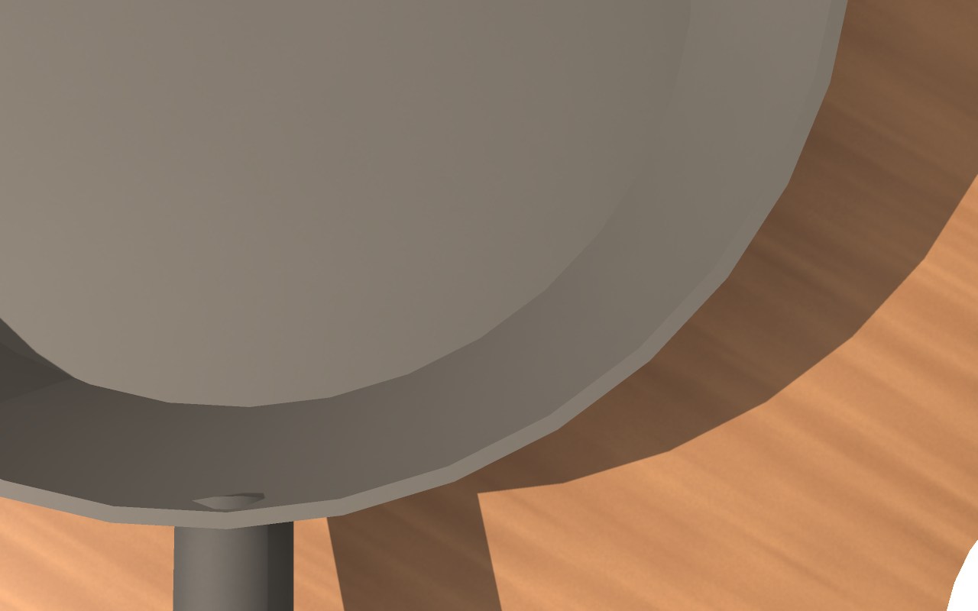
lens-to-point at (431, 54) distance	45.3 cm
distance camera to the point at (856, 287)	44.9 cm
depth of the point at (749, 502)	44.2 cm
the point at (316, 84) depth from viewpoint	45.2 cm
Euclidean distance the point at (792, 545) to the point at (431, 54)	12.3 cm
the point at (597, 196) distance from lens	44.8 cm
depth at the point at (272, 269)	44.6 cm
